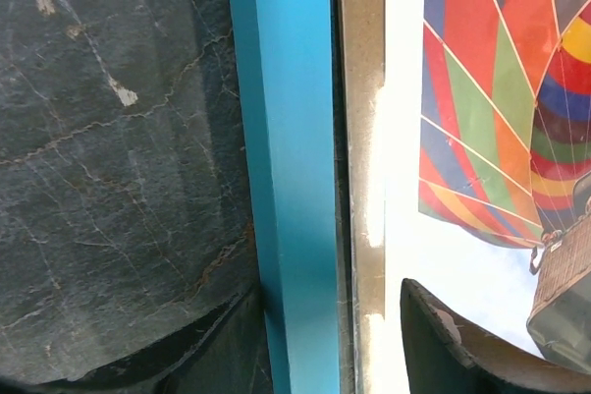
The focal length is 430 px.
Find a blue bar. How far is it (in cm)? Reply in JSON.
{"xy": [282, 27], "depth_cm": 11.0}
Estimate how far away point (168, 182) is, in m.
0.125
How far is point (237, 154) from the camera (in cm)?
13.2
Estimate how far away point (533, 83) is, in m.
0.181
